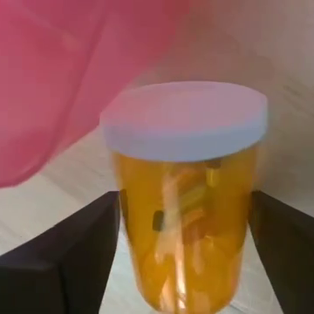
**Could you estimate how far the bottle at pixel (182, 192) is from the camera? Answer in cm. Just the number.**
8.8

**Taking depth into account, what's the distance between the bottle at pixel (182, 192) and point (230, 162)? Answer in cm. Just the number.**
1.8

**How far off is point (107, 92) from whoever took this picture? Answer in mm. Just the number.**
105

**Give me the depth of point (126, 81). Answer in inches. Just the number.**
4.0

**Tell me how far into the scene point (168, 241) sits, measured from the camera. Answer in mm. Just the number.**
94

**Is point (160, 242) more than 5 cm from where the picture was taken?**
Yes.

